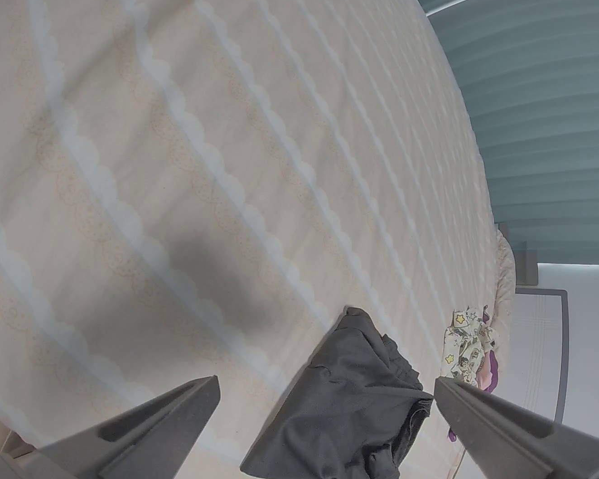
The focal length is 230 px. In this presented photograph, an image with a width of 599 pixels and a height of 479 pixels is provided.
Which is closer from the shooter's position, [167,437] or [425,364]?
[167,437]

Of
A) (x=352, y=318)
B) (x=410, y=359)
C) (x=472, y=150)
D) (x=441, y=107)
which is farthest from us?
(x=472, y=150)

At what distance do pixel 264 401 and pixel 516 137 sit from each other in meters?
1.658

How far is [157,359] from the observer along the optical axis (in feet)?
0.434

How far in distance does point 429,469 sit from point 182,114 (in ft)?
3.142

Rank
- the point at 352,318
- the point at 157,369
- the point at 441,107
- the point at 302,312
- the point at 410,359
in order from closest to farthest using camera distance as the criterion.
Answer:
the point at 157,369
the point at 302,312
the point at 352,318
the point at 410,359
the point at 441,107

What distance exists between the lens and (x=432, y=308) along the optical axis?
0.404 m

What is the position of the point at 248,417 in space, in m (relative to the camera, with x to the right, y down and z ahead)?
(-0.047, 0.148, 0.164)

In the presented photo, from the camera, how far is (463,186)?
2.024ft

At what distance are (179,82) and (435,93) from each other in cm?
66.7

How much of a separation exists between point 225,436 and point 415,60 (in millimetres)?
784

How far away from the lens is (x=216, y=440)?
0.143 m

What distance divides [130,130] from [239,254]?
0.384ft

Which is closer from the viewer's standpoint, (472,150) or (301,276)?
(301,276)

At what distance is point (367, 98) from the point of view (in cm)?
31.0

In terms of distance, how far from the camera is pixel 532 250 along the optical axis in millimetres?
1246

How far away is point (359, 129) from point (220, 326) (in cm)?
27.7

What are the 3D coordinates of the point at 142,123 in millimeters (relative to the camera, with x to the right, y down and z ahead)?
(-107, -80, 138)

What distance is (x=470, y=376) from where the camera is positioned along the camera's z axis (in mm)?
426

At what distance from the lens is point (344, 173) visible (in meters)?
0.262

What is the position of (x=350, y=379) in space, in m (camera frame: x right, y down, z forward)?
(0.050, 0.141, 0.207)

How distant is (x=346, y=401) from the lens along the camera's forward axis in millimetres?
202

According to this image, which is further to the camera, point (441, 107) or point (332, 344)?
point (441, 107)
